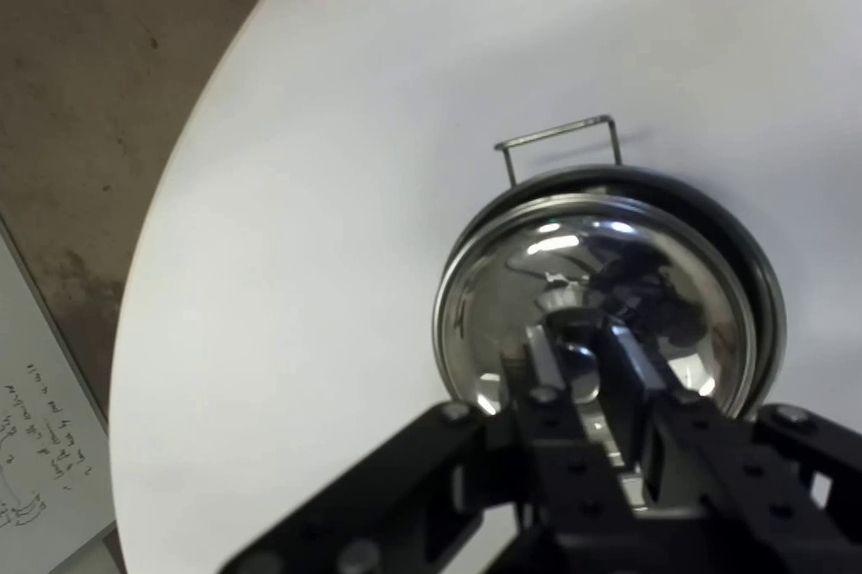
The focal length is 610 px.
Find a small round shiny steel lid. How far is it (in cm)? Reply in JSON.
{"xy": [579, 251], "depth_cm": 18.3}
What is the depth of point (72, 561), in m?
1.586
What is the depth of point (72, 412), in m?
1.583
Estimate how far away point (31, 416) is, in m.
1.500
